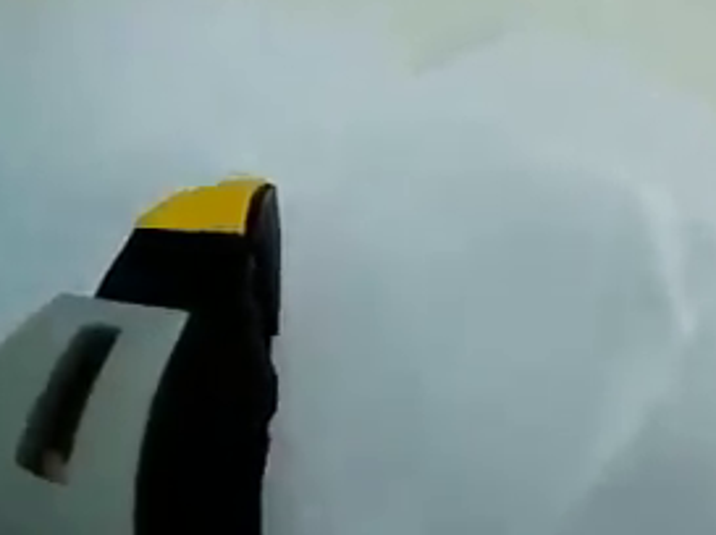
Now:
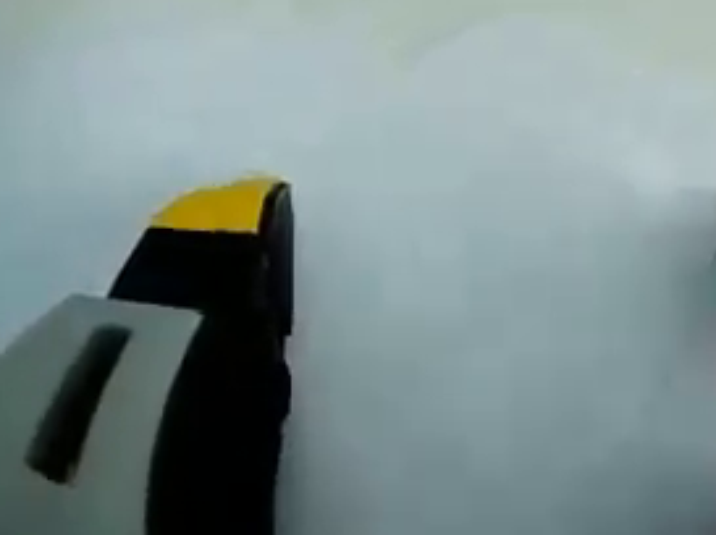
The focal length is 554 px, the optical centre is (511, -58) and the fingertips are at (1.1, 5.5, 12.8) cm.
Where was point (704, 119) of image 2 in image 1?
[705, 152]
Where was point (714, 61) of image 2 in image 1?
out of view
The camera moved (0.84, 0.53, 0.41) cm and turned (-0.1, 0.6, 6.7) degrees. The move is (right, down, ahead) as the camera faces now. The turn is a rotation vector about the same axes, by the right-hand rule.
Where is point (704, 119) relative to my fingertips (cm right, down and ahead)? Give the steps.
Same point in image 1: (705, 152)
Lens distortion: too large to triangulate
Depth: about 14.8 cm
Right of the camera: about 5.6 cm
Down from the camera: about 5.1 cm
Offset = (right, down, depth) - fingertips = (5.6, 5.1, 14.8) - (1.1, 5.5, 12.8) = (4.5, -0.4, 2.0) cm
Is that point where the fingertips would close? no
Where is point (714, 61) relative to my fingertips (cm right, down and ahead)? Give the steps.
Same point in image 1: out of view, so can't triangulate
Depth: about 17.7 cm
Right of the camera: about 6.9 cm
Down from the camera: about 4.1 cm
Offset = (right, down, depth) - fingertips = (6.9, 4.1, 17.7) - (1.1, 5.5, 12.8) = (5.8, -1.4, 4.9) cm
Is that point where the fingertips would close? no
